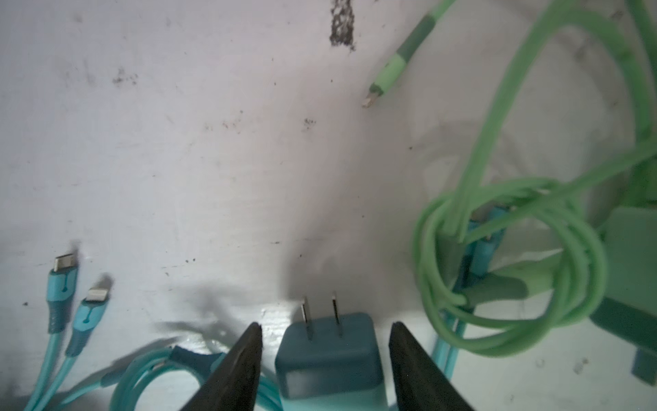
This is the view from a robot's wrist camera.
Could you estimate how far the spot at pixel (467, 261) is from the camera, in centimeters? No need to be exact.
9 centimeters.
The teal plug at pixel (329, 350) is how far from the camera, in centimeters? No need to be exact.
9 centimeters.
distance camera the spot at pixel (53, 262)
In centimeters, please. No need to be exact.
11 centimeters.
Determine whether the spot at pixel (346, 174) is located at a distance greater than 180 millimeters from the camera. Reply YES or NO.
NO.
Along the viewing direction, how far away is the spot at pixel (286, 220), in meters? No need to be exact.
0.11 meters.
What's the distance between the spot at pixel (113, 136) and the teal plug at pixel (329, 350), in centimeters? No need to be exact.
13 centimeters.
